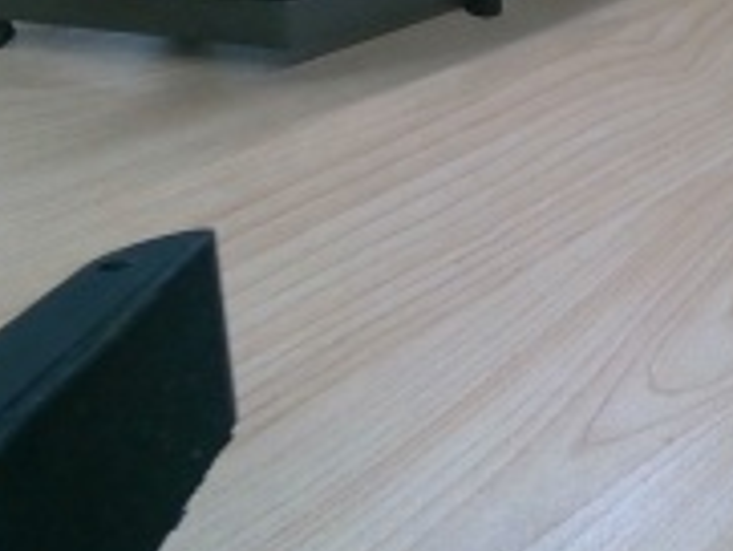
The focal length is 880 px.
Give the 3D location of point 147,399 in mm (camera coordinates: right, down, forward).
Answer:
(-19, 11, 84)

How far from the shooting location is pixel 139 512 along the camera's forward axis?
85 mm

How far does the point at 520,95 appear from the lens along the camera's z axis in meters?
0.394

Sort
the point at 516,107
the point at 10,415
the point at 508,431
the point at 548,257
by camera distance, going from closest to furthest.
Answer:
the point at 10,415 < the point at 508,431 < the point at 548,257 < the point at 516,107

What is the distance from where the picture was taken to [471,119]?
37.9cm

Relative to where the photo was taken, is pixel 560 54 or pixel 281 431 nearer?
pixel 281 431

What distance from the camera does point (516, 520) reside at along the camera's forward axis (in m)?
0.241

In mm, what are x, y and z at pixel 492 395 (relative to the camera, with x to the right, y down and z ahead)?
(39, 37, 272)

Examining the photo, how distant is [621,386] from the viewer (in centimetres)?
27.3

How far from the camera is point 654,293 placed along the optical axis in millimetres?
302

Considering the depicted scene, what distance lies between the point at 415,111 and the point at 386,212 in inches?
2.77

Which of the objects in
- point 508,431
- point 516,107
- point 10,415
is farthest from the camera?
point 516,107

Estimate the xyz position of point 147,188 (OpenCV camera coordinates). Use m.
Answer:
(-0.078, -0.033, 0.344)

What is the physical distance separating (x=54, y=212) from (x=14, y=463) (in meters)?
0.280

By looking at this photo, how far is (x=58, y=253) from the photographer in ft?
1.047

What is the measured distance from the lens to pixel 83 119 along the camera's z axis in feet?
1.233

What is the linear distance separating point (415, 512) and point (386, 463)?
1.7 centimetres

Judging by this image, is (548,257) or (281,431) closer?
(281,431)

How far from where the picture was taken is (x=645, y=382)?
27.4 centimetres

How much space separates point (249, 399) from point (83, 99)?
176 millimetres

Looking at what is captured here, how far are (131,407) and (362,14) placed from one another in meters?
0.336

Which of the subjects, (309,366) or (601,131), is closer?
(309,366)

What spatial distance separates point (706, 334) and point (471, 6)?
23.1 cm
